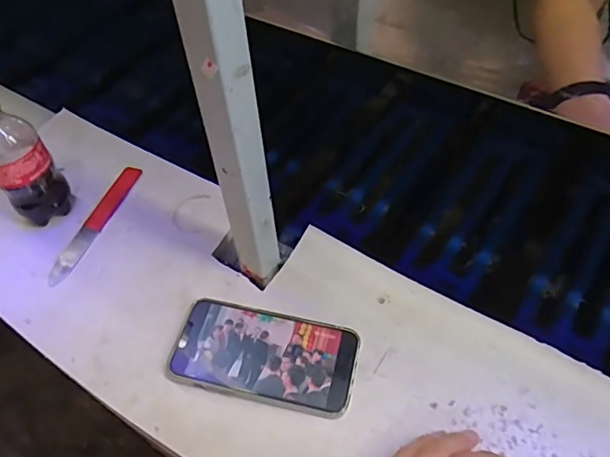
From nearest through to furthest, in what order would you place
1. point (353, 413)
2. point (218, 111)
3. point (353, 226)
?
point (218, 111) < point (353, 413) < point (353, 226)

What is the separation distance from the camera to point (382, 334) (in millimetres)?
479

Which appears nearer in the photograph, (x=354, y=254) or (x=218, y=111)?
(x=218, y=111)

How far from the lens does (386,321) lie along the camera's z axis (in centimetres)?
48.6

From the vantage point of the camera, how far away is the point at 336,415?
43.1 centimetres

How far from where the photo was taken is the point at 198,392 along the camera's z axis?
0.447m

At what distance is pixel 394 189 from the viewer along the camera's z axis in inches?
27.02

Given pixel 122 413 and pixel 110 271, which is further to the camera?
pixel 110 271

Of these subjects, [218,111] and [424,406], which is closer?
[218,111]

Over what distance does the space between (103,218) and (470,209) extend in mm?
444

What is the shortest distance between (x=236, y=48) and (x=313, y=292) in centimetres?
25.7

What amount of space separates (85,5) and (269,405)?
864 mm

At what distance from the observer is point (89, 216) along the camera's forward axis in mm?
578

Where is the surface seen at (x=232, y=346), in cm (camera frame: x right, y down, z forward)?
(-6.5, 10.6, 46.5)

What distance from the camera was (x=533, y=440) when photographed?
41.6 cm

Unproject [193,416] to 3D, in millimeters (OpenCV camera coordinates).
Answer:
(-94, 159, 439)

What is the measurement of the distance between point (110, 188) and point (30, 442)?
82.1cm

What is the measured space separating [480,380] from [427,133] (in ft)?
1.304

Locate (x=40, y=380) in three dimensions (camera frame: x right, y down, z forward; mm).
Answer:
(-621, 357, 1217)

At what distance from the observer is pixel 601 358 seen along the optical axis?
537mm

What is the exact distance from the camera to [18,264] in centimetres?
54.1

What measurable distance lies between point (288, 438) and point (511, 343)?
212mm

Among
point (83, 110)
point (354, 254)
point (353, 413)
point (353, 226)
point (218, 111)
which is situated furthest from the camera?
point (83, 110)
